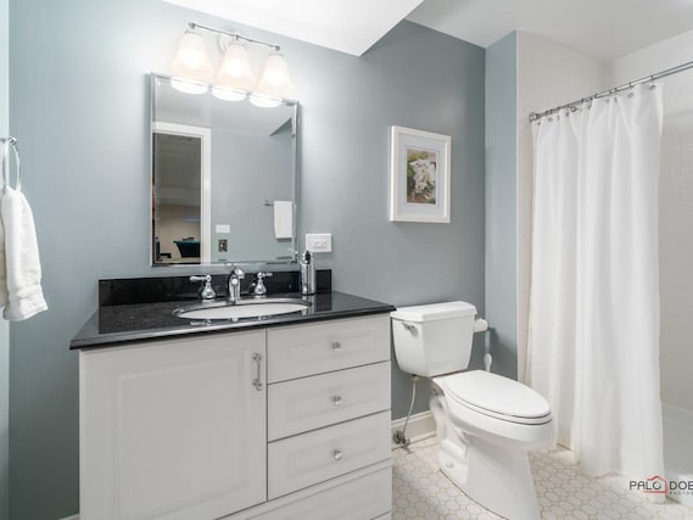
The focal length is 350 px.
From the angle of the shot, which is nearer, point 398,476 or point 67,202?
point 67,202

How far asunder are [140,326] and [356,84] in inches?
60.1

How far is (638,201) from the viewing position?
5.05 feet

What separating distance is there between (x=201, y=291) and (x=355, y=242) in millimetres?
784

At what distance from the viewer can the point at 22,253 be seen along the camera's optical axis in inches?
39.5

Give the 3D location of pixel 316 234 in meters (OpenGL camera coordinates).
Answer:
(-0.15, 0.13, -1.75)

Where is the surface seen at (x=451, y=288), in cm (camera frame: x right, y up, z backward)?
(66, -17, -215)

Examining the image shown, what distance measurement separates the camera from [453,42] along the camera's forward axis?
6.98 ft

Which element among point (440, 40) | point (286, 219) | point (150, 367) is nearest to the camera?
point (150, 367)

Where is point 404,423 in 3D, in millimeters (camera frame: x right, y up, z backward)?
(337, -932, -1981)

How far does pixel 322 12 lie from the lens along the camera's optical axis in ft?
4.89

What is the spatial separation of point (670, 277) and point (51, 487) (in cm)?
339

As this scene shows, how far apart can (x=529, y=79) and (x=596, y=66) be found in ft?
2.60

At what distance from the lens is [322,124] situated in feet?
5.74

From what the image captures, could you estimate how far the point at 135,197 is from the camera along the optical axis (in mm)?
1411

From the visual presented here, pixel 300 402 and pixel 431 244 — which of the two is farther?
pixel 431 244

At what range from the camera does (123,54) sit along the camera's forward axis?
1.38m

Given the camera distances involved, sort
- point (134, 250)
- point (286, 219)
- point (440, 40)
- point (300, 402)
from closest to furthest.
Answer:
point (300, 402)
point (134, 250)
point (286, 219)
point (440, 40)

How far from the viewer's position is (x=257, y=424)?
1.08 meters

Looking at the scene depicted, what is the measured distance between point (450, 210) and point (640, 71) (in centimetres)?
168

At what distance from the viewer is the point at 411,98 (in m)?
1.99

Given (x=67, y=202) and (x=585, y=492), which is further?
(x=585, y=492)

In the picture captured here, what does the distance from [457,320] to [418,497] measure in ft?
2.77
